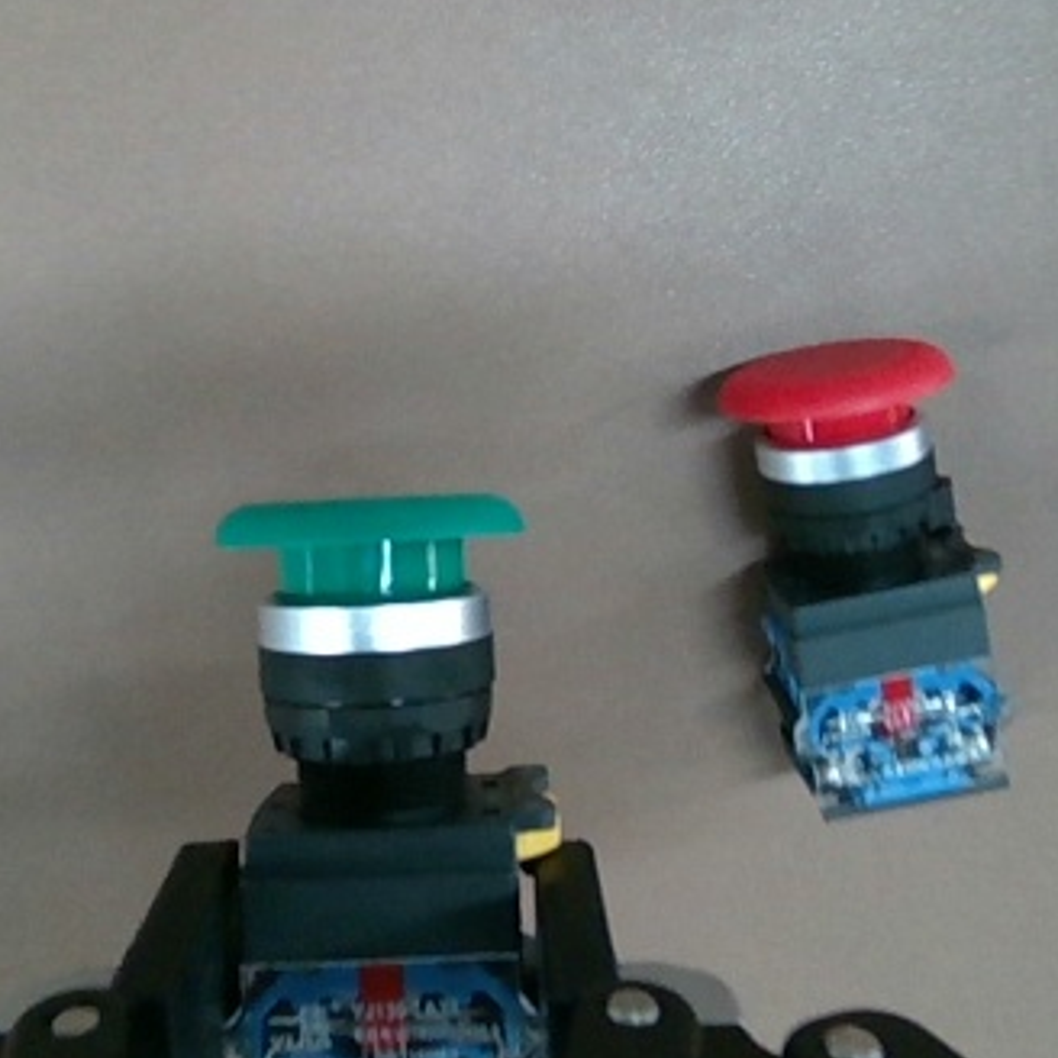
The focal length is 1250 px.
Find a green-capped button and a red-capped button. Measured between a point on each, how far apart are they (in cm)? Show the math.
Green-capped button: pixel (362, 546), depth ≈ 14.7 cm
Red-capped button: pixel (840, 391), depth ≈ 20.1 cm
Gap in the image plane ≈ 7.5 cm
Depth gap = 20.1 - 14.7 = 5.4 cm
Total distance = sqrt(gap in the image plane^2 + depth gap^2) = sqrt(7.5^2 + 5.4^2) = 9.2 cm
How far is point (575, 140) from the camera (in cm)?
22.4
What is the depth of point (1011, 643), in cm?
23.8
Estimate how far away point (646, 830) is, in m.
0.246
